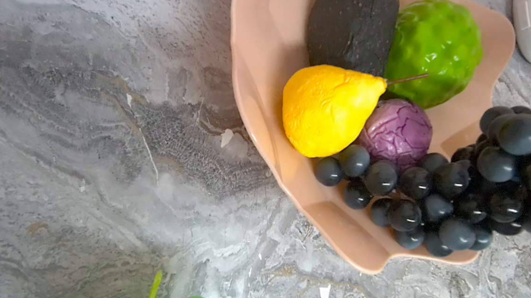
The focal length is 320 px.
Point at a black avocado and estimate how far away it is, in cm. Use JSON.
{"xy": [353, 13], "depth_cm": 19.6}
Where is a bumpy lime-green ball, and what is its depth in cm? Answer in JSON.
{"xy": [437, 45], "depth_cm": 20.4}
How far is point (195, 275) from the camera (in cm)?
19.5
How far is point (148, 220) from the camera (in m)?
0.186
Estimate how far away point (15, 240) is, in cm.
15.7
